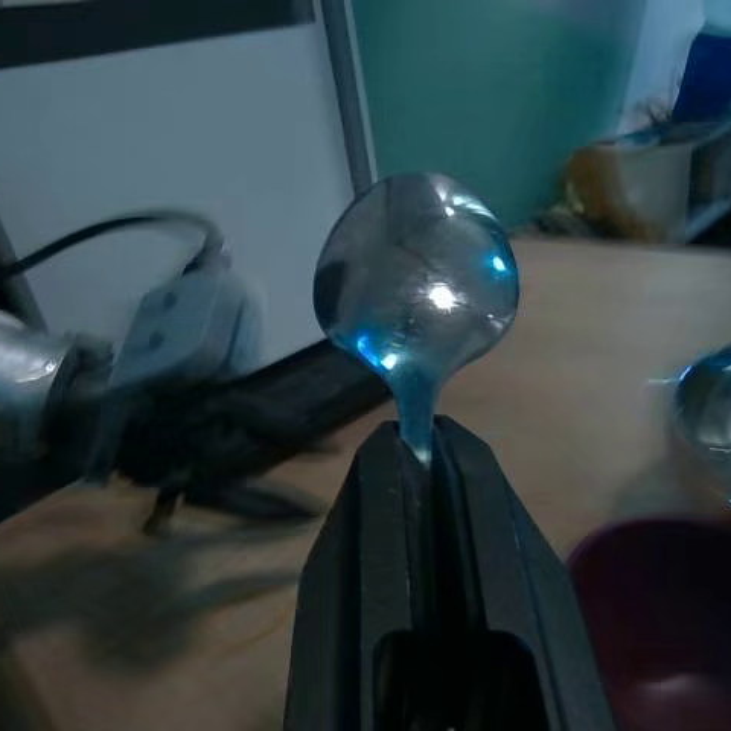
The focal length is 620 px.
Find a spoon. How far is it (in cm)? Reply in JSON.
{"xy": [416, 288], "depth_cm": 11.7}
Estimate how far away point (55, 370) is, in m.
0.25
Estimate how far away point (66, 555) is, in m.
0.37
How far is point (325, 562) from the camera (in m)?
0.07
